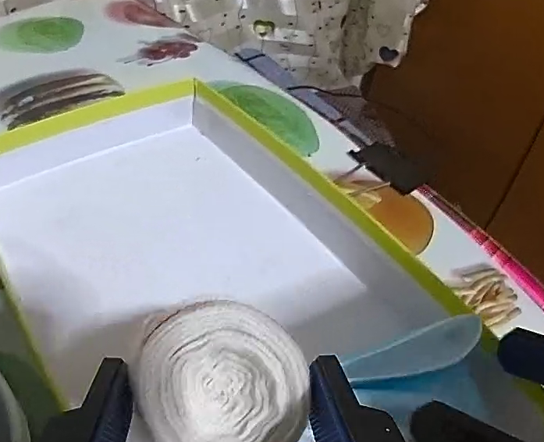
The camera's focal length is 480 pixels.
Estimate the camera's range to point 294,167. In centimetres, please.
25.3
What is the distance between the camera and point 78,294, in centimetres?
20.2
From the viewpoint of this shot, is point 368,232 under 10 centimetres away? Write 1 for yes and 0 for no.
0
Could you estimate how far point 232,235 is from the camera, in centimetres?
24.7
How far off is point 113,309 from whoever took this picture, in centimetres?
20.1
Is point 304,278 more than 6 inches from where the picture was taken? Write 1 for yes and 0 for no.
1
